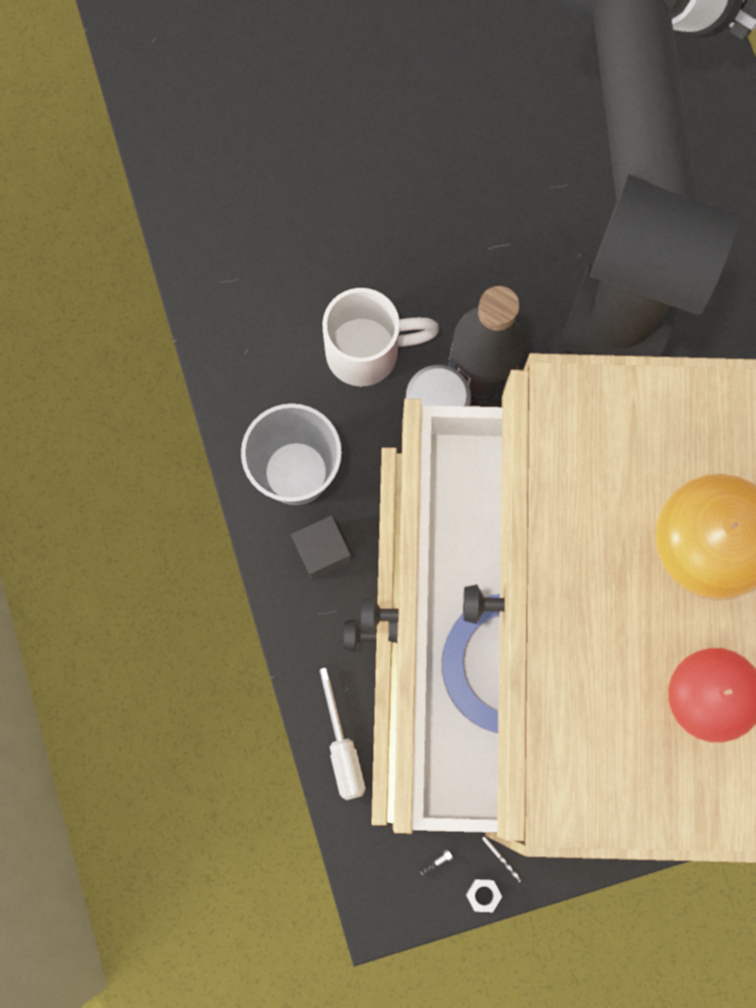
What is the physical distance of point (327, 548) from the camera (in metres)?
1.303

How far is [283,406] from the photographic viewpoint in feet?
4.184

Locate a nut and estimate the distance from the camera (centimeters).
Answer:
[494,899], 127.4 centimeters

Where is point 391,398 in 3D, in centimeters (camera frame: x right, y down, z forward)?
(1.2, -9.7, 136.7)

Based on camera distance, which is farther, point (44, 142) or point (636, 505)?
point (44, 142)

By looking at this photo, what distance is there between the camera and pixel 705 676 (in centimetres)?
92.5

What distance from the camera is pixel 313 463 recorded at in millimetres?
1352

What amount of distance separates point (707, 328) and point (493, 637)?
0.412 m

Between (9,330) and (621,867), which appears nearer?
(621,867)

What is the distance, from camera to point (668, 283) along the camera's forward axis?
982mm

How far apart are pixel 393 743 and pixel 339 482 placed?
0.249 metres

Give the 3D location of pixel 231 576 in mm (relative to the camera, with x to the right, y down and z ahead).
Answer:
(-202, 100, 2066)

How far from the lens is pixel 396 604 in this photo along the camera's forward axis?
4.145 feet

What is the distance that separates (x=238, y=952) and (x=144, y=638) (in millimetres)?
437

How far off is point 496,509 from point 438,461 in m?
0.059

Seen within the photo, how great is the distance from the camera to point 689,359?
3.331 feet

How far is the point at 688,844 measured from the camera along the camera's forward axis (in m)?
0.958

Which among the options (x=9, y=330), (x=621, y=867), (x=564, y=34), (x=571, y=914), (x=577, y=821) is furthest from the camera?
(x=9, y=330)

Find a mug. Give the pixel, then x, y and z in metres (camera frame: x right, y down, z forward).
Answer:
(367, 335), at (-0.009, -0.155, 1.374)
